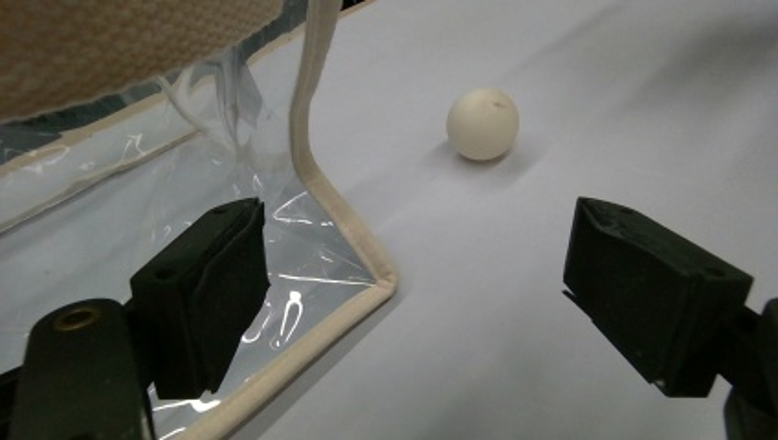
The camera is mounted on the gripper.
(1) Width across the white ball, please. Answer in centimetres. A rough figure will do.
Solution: About 4 cm.
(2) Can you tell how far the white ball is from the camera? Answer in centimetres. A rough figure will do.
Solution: About 21 cm.
